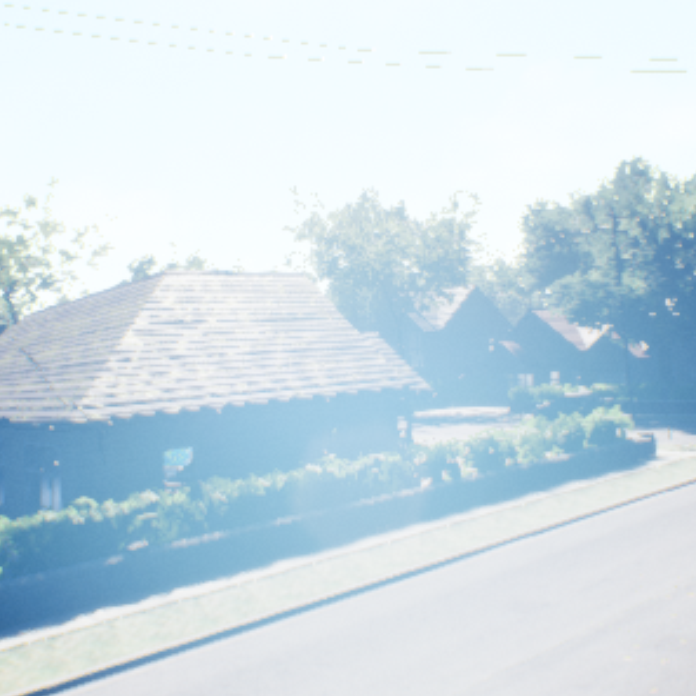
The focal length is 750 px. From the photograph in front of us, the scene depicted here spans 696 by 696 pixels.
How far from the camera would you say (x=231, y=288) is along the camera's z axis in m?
25.7

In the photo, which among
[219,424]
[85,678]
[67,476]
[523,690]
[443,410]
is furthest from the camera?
[443,410]

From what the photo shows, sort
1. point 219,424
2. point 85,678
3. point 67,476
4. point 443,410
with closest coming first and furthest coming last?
point 85,678 < point 67,476 < point 219,424 < point 443,410

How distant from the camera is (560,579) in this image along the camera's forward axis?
14.3 meters

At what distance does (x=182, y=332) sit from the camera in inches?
876

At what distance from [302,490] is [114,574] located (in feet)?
17.0

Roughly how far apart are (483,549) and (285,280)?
13.8 metres

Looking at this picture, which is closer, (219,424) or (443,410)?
(219,424)

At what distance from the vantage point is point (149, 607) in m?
14.2

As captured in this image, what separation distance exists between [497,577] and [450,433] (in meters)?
27.7

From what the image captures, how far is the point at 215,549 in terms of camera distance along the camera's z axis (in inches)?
651

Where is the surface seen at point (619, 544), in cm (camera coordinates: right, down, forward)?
(589, 425, 1651)

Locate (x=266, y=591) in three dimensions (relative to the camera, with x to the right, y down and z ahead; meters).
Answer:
(-1.55, 4.65, 14.65)

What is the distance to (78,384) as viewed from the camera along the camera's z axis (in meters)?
19.7

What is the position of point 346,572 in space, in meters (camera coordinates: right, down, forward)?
(-0.02, 4.56, 15.54)

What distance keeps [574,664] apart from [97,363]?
1452 centimetres

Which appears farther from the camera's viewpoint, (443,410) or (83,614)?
(443,410)

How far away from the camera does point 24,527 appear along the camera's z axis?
48.4 ft

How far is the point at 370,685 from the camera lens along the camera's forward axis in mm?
10324

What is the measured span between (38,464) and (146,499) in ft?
16.7

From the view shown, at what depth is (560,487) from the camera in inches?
910

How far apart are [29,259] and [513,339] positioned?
45.5 metres
